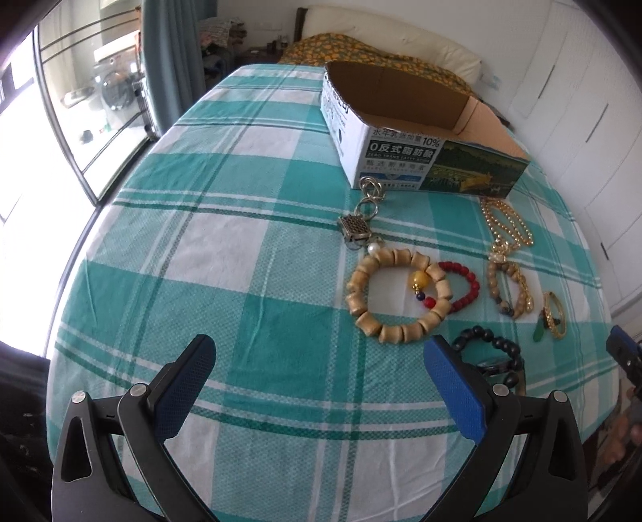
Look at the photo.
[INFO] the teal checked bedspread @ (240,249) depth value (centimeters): 20.5
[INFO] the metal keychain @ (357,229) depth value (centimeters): 21.6
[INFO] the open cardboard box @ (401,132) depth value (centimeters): 19.7
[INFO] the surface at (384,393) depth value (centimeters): 15.9
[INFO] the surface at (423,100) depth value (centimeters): 31.6
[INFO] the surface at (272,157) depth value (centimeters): 27.3
